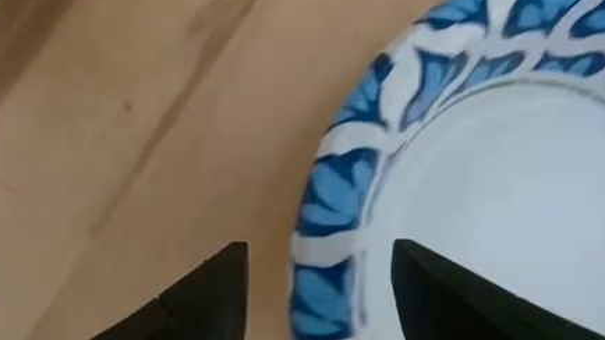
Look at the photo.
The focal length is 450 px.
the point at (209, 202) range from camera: 15 centimetres
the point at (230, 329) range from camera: 8 centimetres
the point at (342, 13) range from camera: 16 centimetres
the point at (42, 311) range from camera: 14 centimetres
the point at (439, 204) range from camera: 16 centimetres
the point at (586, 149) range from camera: 17 centimetres
